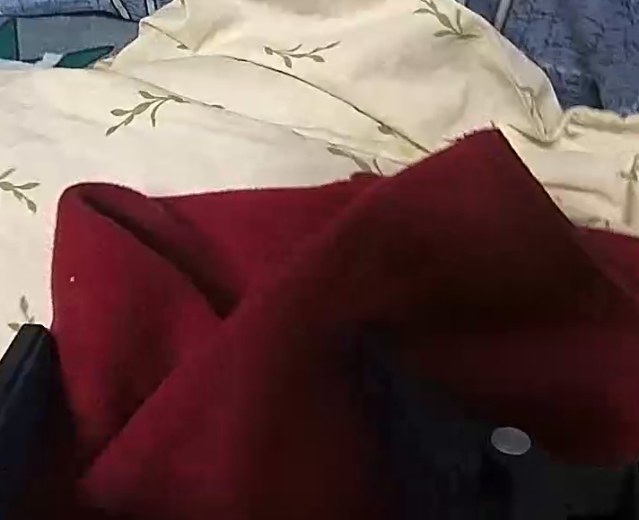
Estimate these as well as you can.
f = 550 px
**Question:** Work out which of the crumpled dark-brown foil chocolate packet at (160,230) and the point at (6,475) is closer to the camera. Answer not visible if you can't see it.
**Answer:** not visible

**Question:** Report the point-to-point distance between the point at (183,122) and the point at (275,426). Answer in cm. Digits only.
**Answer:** 9.8

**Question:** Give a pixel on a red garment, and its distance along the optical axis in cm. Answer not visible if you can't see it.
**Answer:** (281,367), 10.1 centimeters

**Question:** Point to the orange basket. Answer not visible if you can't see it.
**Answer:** not visible

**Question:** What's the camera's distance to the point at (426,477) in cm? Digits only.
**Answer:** 7.9

